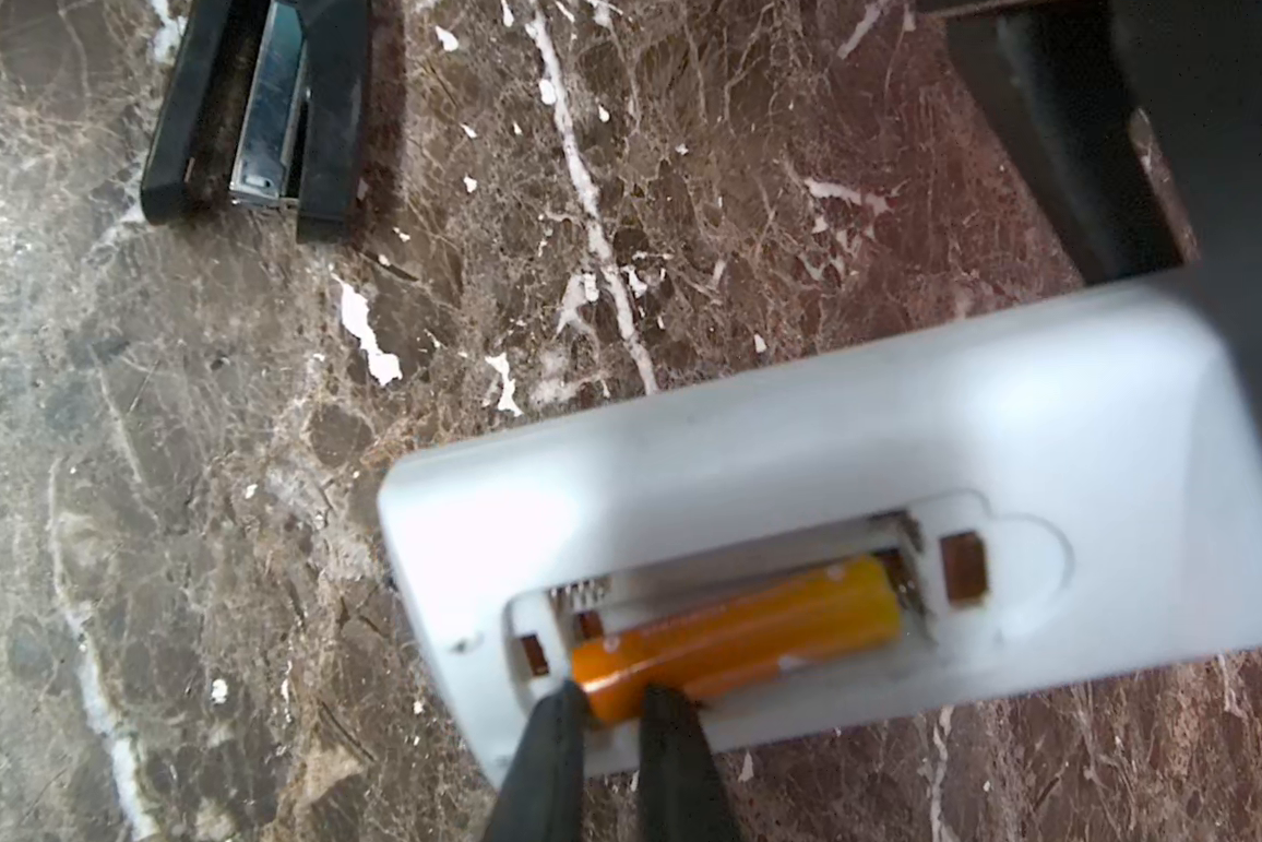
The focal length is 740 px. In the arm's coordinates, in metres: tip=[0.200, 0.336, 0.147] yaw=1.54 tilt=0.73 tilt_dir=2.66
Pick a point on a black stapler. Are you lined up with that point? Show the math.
Black stapler: pixel (268, 78)
Where the gripper would land, going straight down: (432, 575)
Offset right in the image ≈ -0.052 m
Offset up in the image ≈ 0.126 m
Image right, in the arm's axes = (cos(yaw), sin(yaw)) = (cos(1.54), sin(1.54)) = (0.031, 1.000)
Image up, in the arm's axes = (-sin(yaw), cos(yaw)) = (-1.000, 0.031)
Move = offset right × image right + offset up × image up = -0.052 × (0.031, 1.000) + 0.126 × (-1.000, 0.031) = (-0.128, -0.048) m
Goal = tip + move = (0.200, 0.336) + (-0.128, -0.048) = (0.072, 0.288) m
Length of the move = √((-0.128)² + (-0.048)²) = 0.137 m
Lined up (within 0.02 m)? 0.137 ≥ 0.02, so no
